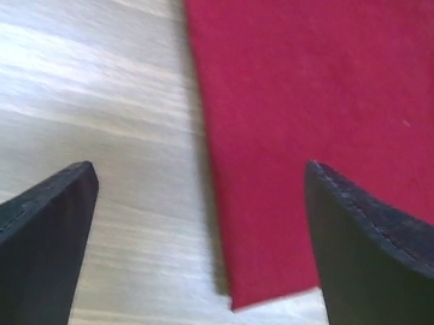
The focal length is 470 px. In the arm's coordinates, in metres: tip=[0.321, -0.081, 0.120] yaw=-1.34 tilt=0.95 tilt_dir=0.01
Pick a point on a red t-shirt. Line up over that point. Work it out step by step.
Red t-shirt: pixel (372, 65)
Spot straight below the gripper: (147, 154)
Gap right in the image ≈ 0.134 m
Gap up in the image ≈ 0.052 m
Image right, in the arm's axes = (cos(yaw), sin(yaw)) = (cos(-1.34), sin(-1.34)) = (0.229, -0.973)
Image up, in the arm's axes = (-sin(yaw), cos(yaw)) = (0.973, 0.229)
Move = gap right × image right + gap up × image up = 0.134 × (0.229, -0.973) + 0.052 × (0.973, 0.229) = (0.081, -0.118) m
New position = tip + move = (0.321, -0.081) + (0.081, -0.118) = (0.402, -0.199) m
Distance to move = √(0.081² + (-0.118)²) = 0.143 m
Lined up before the move (within 0.02 m)? 0.143 ≥ 0.02, so no
